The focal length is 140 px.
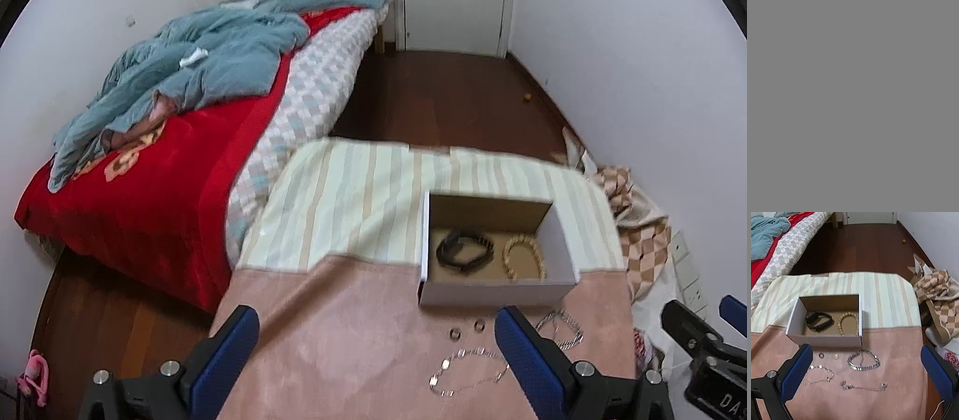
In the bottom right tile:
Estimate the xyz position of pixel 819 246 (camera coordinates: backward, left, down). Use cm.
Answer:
(-154.9, 48.6, -89.3)

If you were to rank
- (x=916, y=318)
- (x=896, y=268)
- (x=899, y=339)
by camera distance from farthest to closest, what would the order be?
1. (x=896, y=268)
2. (x=916, y=318)
3. (x=899, y=339)

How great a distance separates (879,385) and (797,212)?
194.2 centimetres

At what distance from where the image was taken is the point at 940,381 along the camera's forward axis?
0.223 ft

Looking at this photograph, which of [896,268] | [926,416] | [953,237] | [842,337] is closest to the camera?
[842,337]

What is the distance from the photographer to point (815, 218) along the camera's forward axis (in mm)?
1005

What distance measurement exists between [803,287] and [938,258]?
1112 millimetres

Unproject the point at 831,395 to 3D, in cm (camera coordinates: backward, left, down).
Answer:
(-27.5, 5.9, 18.7)

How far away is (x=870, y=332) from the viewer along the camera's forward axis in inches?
14.12

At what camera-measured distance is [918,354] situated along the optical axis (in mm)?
311

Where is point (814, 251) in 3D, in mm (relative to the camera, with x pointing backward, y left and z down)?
(-1469, 505, -766)

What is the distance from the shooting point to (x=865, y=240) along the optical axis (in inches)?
61.00

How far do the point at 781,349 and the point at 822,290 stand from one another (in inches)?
9.25

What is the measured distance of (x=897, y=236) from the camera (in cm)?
159.4

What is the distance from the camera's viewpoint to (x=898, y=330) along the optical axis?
352 millimetres

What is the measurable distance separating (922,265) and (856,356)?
2.712 ft

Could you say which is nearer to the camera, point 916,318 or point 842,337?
point 842,337

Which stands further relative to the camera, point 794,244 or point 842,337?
point 794,244

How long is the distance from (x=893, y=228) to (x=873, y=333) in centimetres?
209.8

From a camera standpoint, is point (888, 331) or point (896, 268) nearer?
point (888, 331)

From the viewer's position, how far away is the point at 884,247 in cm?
141.4

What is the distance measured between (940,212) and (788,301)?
124.6 centimetres

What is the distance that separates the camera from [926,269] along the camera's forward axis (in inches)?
32.05
